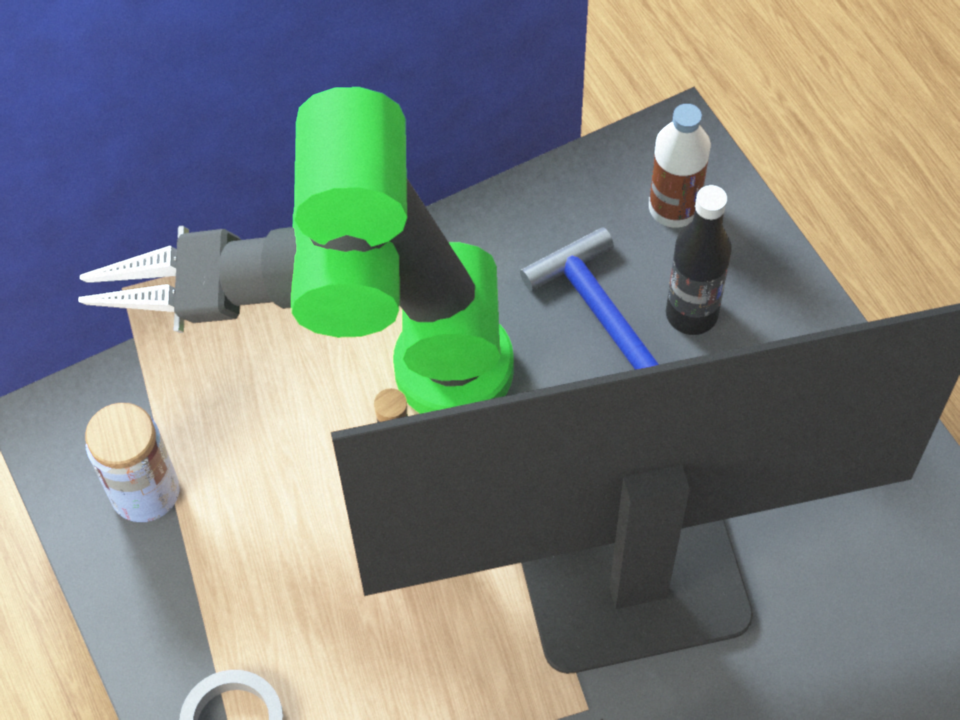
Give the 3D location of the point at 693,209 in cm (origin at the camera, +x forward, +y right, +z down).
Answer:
(204.2, 24.6, -17.3)

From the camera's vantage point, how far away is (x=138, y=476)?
179.6cm

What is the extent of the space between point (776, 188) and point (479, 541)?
148.0cm

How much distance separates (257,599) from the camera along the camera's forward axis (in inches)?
72.82

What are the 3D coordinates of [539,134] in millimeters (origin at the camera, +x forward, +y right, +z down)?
(2605, 87, -331)

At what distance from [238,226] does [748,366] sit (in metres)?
1.12

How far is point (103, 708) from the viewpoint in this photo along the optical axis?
2.56 meters

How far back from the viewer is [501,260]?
2046mm

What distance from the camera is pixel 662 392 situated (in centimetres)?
147.3

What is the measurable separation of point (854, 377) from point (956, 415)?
1.31 meters

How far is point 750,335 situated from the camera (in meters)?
1.99

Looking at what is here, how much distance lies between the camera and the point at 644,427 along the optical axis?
1524 mm

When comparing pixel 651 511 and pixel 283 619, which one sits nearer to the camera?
pixel 651 511

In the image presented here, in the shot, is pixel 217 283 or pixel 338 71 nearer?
pixel 217 283

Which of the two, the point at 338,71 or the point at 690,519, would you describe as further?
the point at 338,71

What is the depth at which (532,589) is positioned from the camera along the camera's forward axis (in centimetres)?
183.9

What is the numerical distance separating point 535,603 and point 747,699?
0.771ft
